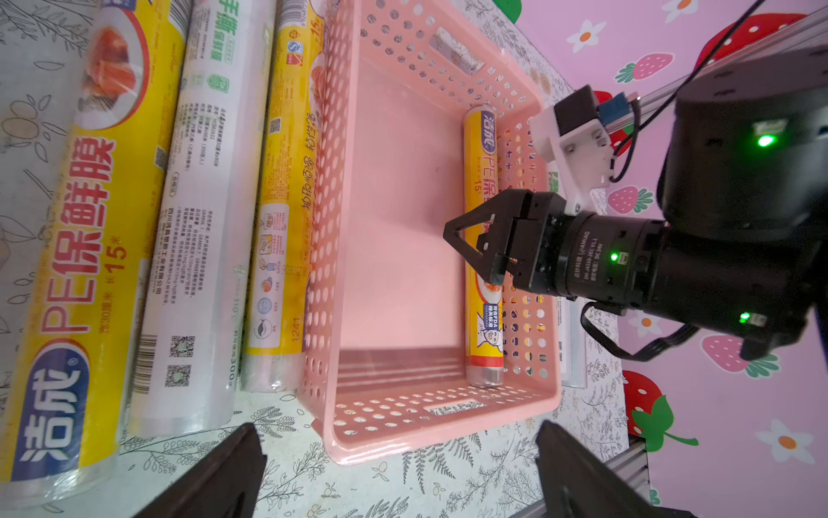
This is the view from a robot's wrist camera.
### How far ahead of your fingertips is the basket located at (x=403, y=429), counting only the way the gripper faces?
0.059 meters

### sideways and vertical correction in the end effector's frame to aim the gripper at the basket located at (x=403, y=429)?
left: 0.001 meters, then down: 0.083 meters

